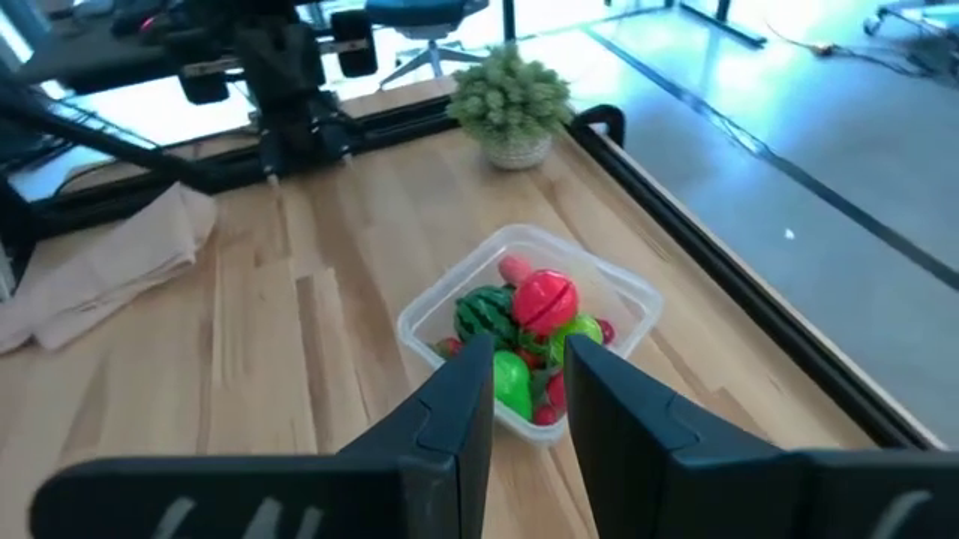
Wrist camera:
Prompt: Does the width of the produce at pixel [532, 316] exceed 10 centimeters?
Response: no

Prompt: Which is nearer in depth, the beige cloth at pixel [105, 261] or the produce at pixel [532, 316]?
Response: Pretty sure it's the produce.

